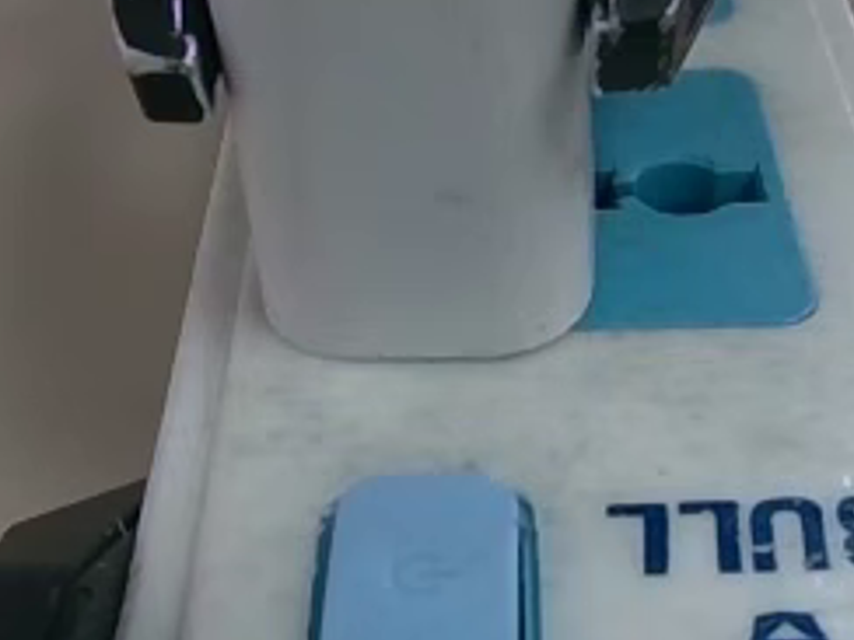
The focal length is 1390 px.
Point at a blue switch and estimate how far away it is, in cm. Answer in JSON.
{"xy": [421, 631], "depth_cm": 7.5}
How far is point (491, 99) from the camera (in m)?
0.076
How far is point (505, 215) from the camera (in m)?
0.083
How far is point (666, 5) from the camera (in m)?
0.074
